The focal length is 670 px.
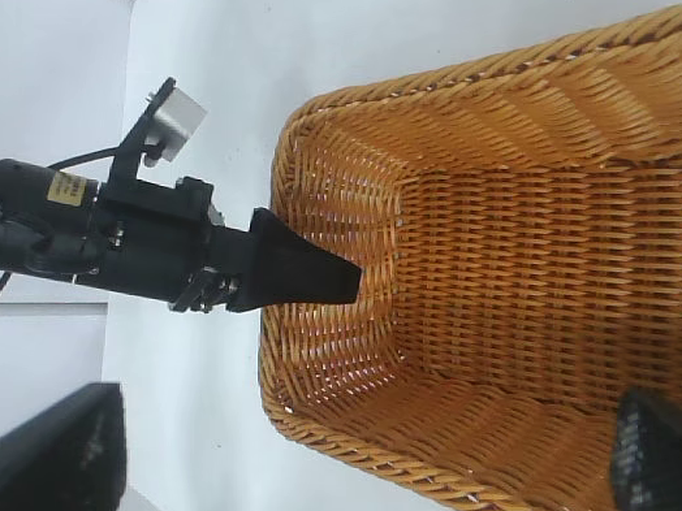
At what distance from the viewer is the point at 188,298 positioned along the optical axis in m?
0.32

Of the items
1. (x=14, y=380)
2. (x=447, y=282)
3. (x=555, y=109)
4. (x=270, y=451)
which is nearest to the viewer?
(x=555, y=109)

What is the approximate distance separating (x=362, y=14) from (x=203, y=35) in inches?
9.71

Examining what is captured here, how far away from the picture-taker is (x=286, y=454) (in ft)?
1.66

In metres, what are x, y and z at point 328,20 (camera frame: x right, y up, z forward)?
(-0.009, 0.179, 0.509)

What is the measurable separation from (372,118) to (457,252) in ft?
0.29

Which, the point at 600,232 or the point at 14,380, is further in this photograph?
the point at 14,380

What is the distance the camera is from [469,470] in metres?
0.28

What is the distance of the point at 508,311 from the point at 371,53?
0.22m

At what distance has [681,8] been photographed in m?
0.21

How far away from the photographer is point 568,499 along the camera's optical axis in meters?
0.24

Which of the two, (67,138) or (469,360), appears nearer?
(469,360)

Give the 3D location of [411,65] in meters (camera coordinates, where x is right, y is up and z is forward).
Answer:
(0.046, 0.124, 0.433)

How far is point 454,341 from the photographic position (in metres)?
0.37

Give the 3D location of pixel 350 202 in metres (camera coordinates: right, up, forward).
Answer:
(0.006, 0.033, 0.406)

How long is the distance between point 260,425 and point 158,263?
0.857 ft

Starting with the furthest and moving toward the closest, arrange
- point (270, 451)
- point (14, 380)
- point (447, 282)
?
point (14, 380) → point (270, 451) → point (447, 282)

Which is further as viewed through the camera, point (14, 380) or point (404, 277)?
point (14, 380)

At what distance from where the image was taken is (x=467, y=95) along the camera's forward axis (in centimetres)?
28.8

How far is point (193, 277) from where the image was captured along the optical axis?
31.8 centimetres

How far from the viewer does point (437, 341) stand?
381 mm

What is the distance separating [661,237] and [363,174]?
176mm

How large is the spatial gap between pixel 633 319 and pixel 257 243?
0.585 ft
